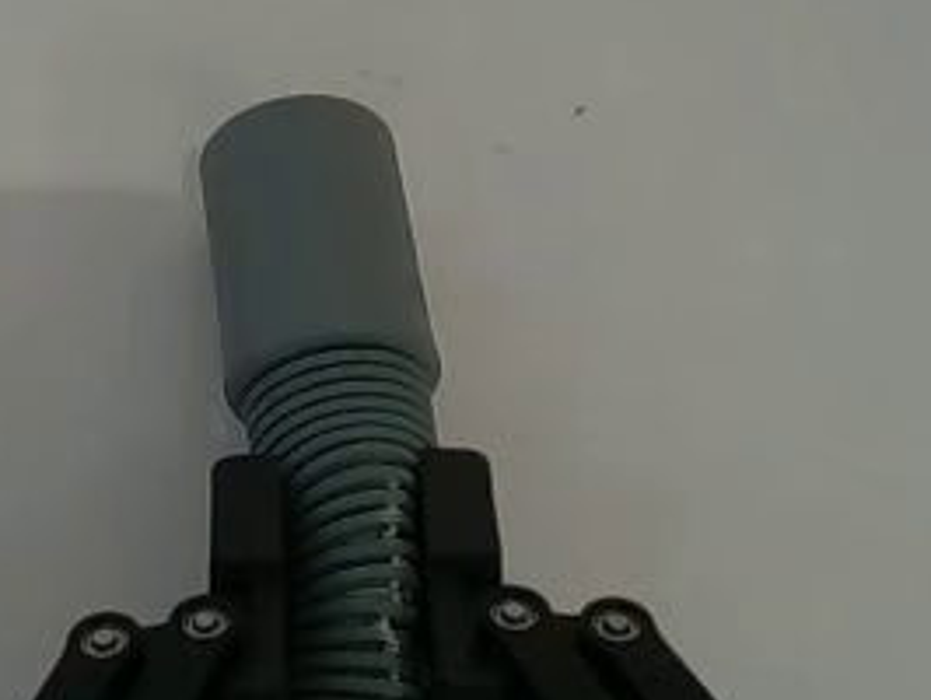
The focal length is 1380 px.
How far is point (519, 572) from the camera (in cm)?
19.5
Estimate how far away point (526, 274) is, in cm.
21.8
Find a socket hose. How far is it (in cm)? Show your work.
Position in the image: (309, 232)
Edge pixels: (253, 447), (430, 426)
Size in the image = sqrt((430 - 253)^2 + (447 - 426)^2) = 178 px
Physical size ≈ 2.3 cm
Distance from the camera = focal length * physical size / size in the image = 1380 * 2.3 / 178 = 17.8 cm
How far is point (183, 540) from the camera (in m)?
0.195
